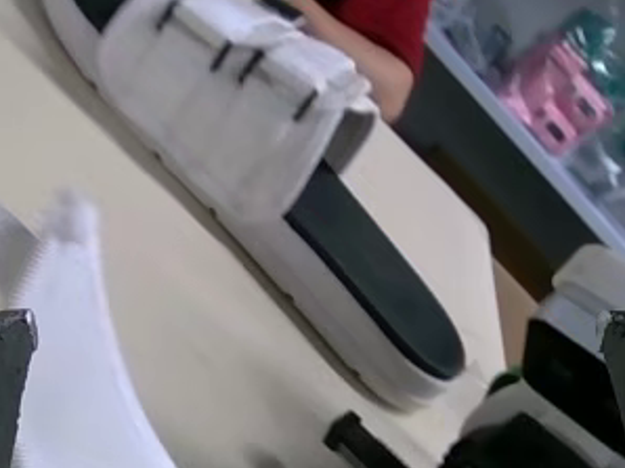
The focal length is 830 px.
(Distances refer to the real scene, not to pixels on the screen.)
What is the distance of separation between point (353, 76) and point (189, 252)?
108 mm

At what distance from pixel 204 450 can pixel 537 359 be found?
0.105 meters

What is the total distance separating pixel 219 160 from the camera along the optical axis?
1.133 feet

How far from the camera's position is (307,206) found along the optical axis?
373mm

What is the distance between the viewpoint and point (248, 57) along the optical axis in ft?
1.112

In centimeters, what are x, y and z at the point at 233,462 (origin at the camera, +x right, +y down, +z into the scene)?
(-2.6, 7.4, 26.3)

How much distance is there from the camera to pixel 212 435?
0.862 feet

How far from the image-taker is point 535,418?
0.256m

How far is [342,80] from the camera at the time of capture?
357mm

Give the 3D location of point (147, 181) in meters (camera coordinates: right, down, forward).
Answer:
(-0.068, -0.021, 0.334)

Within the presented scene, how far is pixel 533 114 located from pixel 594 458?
141.7cm

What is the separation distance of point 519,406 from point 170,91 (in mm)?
184

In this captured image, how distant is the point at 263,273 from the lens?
0.362 metres

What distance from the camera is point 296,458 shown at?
29.2 cm

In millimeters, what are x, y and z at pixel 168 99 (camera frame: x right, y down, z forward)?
(-60, -55, 340)

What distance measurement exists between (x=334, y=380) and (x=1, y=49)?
7.50 inches

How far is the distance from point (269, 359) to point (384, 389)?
0.069 meters

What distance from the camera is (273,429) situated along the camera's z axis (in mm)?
292
